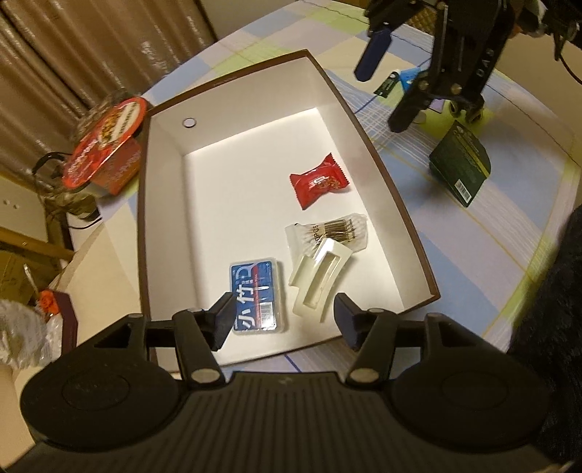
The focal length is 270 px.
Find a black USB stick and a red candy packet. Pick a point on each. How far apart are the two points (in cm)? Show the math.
Black USB stick: pixel (386, 84), depth ≈ 39.2 cm
Red candy packet: pixel (319, 181), depth ≈ 32.3 cm
Gap across the image ≈ 23.1 cm
Depth gap = 39.2 - 32.3 = 6.9 cm
Straight-line distance = sqrt(gap across the image^2 + depth gap^2) = sqrt(23.1^2 + 6.9^2) = 24.1 cm
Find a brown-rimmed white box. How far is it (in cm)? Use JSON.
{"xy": [397, 204], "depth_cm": 20.9}
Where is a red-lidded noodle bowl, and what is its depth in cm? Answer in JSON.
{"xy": [106, 146], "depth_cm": 35.2}
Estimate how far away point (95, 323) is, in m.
0.643
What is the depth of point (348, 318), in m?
0.109
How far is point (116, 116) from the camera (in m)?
0.378
